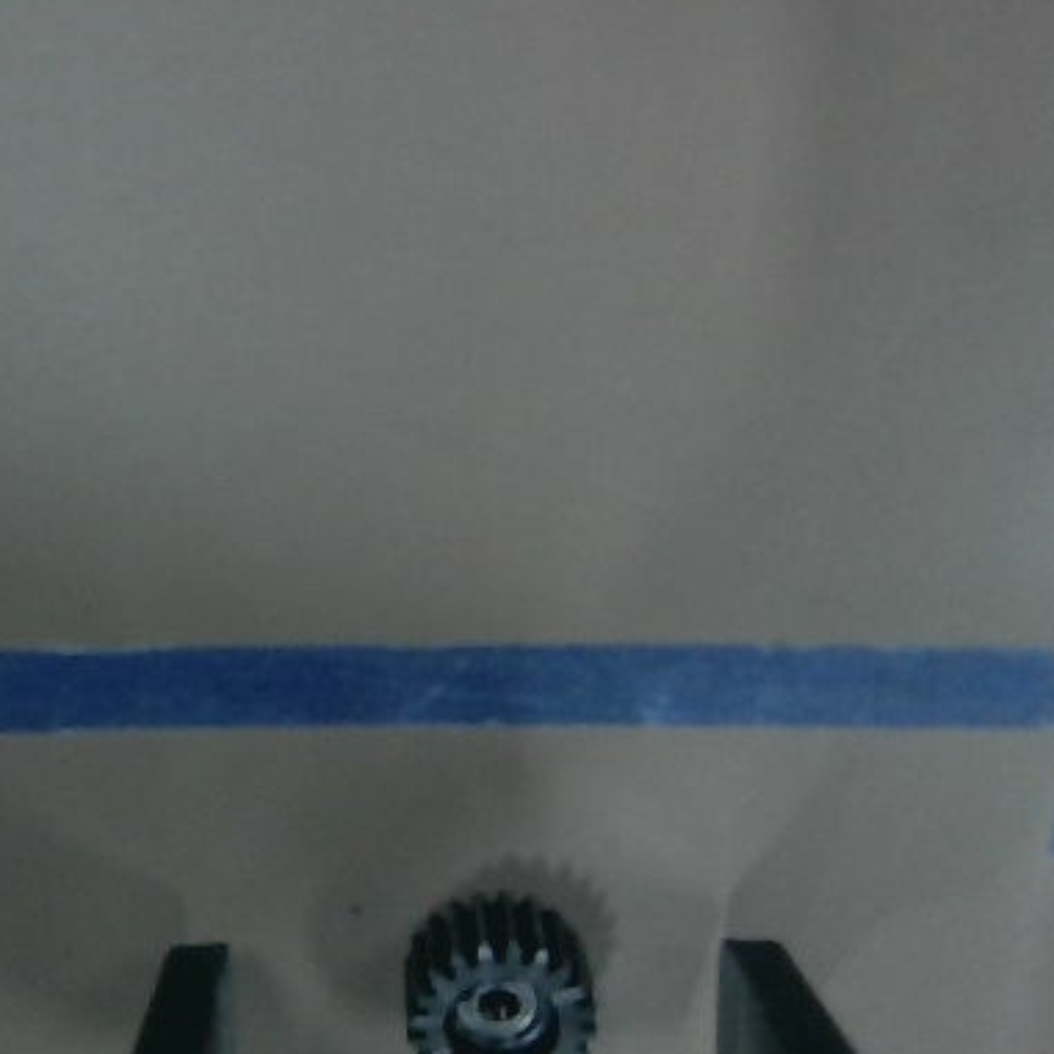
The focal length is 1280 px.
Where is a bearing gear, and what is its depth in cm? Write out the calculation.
Pixel: (496, 964)
Edge pixels: (409, 1002), (591, 994)
Size in the image = √((591 − 409)² + (1002 − 994)²) = 182 px
Actual size ≈ 2.1 cm
Depth = focal length × actual size ÷ size in the image = 1280 × 2.1 ÷ 182 = 14.8 cm
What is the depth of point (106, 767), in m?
0.148
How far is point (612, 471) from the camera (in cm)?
13.7
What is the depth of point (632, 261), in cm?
13.0
